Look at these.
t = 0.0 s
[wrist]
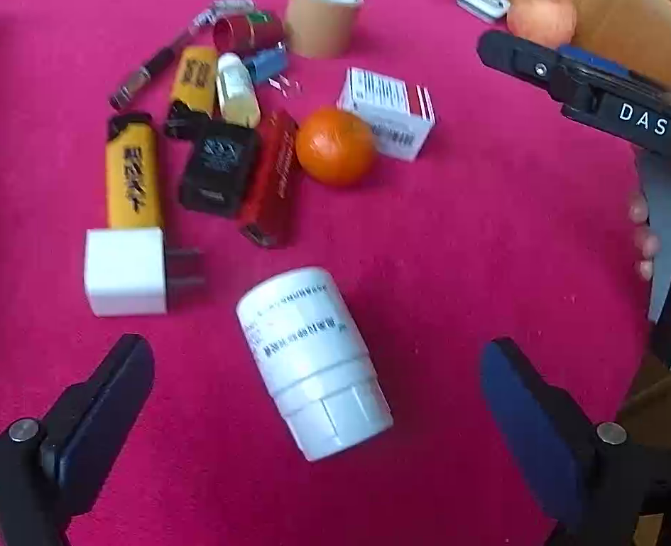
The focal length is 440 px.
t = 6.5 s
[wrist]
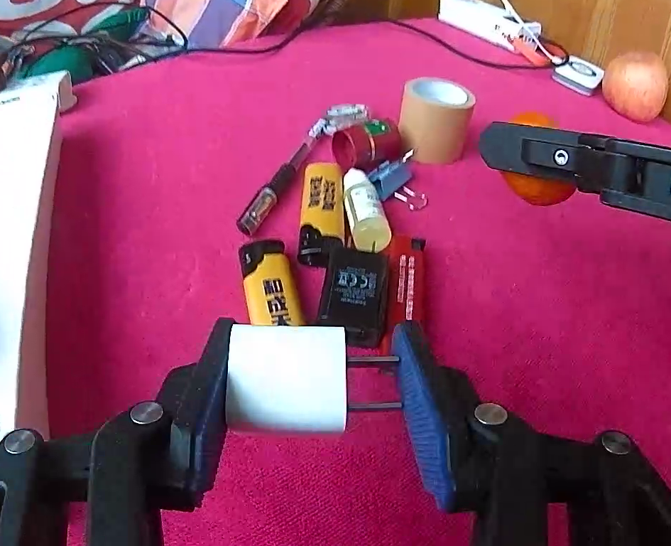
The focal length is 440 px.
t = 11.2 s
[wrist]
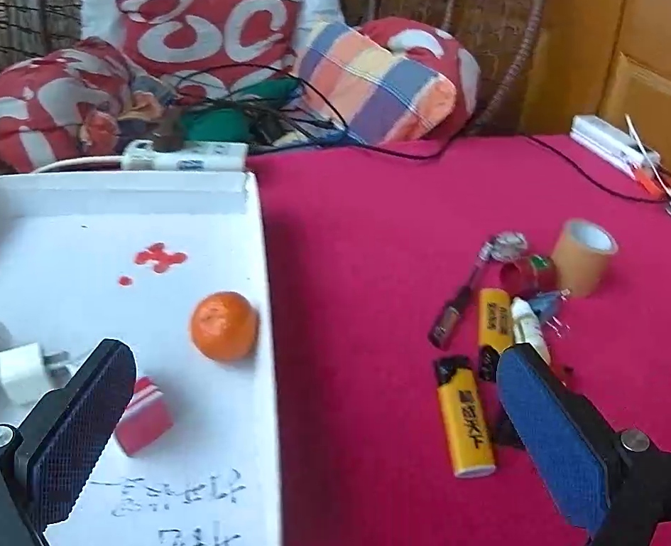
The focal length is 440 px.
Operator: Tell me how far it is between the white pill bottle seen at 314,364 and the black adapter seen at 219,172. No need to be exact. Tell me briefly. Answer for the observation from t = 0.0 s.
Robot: I get 98 mm.
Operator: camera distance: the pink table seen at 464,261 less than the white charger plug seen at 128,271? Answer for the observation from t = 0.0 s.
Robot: No.
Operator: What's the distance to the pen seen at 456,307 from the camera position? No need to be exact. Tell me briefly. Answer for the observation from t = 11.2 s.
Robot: Somewhere near 304 mm.
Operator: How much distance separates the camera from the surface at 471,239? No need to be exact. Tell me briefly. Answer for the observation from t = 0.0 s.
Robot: About 231 mm from the camera.
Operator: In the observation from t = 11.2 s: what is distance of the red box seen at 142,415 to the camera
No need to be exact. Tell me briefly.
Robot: 190 mm, roughly.
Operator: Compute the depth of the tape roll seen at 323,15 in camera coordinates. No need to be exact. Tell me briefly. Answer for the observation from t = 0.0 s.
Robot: Maybe 257 mm.
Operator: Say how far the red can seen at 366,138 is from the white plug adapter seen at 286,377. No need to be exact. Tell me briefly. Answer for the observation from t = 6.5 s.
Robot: roughly 206 mm
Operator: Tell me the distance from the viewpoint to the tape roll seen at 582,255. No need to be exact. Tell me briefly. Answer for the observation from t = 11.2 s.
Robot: Approximately 309 mm.
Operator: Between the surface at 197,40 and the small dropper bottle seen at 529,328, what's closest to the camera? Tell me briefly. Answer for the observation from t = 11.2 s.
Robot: The small dropper bottle seen at 529,328, it seems.
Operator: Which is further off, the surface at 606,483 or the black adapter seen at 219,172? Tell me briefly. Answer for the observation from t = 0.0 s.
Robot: My answer is the black adapter seen at 219,172.
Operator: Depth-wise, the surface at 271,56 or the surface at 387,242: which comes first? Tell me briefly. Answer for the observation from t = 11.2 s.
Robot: the surface at 387,242
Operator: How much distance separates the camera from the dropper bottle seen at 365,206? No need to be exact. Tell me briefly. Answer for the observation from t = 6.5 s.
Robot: Estimated at 234 mm.
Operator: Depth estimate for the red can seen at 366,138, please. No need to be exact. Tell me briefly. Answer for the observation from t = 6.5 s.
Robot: Depth: 270 mm.
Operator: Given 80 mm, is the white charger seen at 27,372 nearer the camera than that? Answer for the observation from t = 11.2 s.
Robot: No.
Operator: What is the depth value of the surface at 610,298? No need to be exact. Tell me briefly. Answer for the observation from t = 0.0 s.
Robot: Close to 240 mm.
